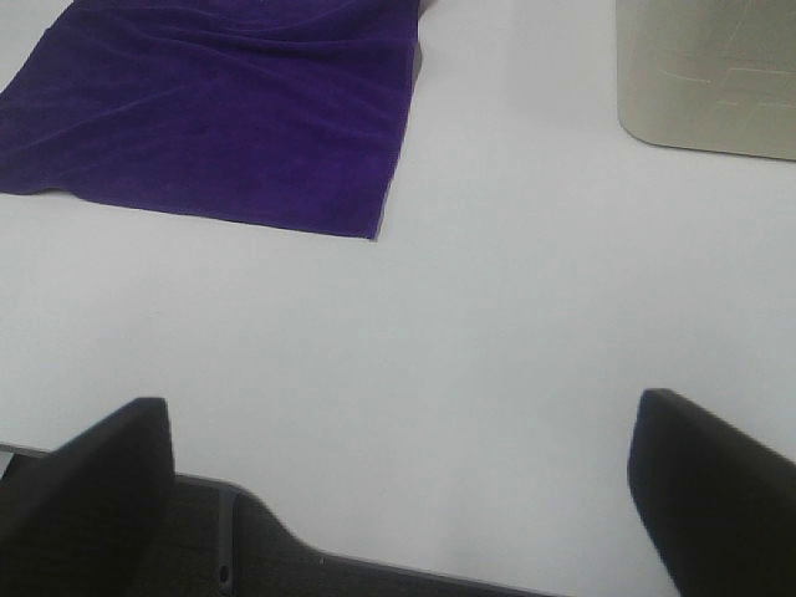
Measured left/right from the fingertips, the cloth at (241, 111) sits 11.3 cm left.
The fingertips would draw level with the cloth at (241, 111) after a forward move of 40.0 cm.
